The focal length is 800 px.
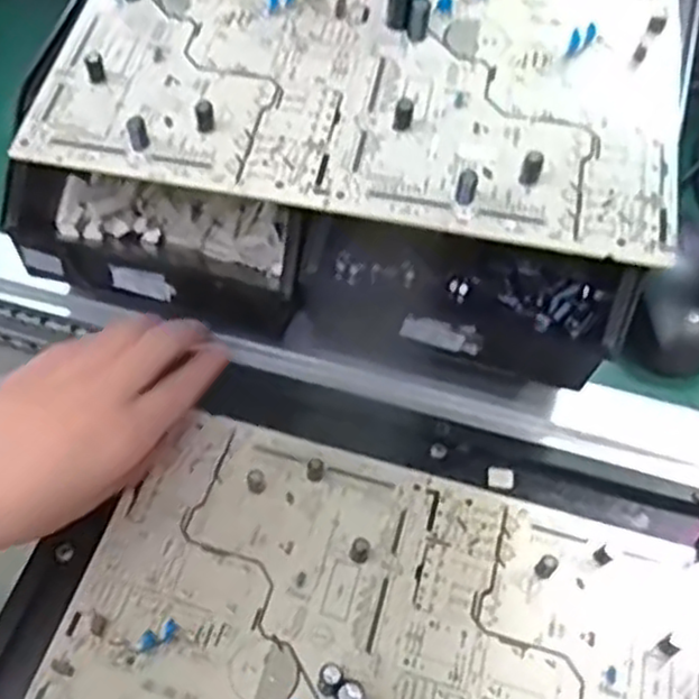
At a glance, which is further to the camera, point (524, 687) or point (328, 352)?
point (328, 352)

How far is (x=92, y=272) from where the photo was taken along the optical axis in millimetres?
416

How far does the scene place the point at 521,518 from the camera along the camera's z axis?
15.93 inches

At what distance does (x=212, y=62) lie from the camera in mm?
396

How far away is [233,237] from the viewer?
46.3 cm

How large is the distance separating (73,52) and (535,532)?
0.328 meters

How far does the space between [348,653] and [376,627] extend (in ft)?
0.060

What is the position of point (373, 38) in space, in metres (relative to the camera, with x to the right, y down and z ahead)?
(0.010, -0.151, 0.410)

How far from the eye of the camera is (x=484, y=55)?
16.04 inches

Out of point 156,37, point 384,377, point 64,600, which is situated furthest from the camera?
point 384,377

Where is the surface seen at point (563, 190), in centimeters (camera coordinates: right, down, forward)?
(9.1, -6.7, 36.1)

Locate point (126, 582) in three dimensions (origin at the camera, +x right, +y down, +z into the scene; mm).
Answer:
(-104, 109, 361)

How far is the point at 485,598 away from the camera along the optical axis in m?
0.377

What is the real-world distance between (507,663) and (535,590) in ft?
0.128

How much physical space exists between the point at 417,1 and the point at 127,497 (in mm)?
277

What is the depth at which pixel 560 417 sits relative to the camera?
44.3 centimetres

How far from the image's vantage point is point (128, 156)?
0.358m

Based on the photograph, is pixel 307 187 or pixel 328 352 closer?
pixel 307 187

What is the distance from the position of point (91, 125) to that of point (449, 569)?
0.267 m

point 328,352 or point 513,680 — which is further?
point 328,352

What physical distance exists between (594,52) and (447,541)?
246 mm

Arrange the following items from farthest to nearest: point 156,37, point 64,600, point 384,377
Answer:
point 384,377
point 156,37
point 64,600

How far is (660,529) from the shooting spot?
408 mm
